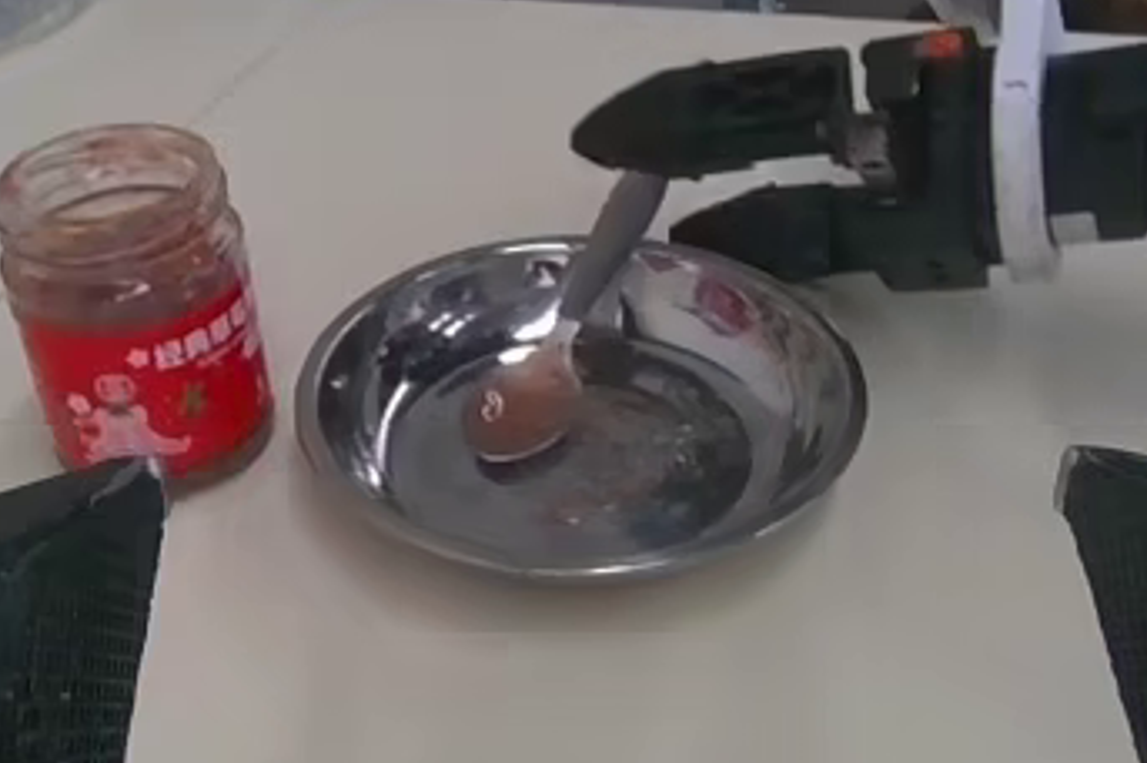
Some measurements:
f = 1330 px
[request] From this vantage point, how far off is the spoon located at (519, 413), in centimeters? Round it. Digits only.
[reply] 34
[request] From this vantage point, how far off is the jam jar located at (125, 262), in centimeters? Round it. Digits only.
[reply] 30
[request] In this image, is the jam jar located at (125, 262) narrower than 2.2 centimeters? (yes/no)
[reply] No.
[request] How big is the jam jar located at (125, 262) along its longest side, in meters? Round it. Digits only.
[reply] 0.08
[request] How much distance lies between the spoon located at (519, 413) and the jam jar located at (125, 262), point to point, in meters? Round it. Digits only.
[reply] 0.11
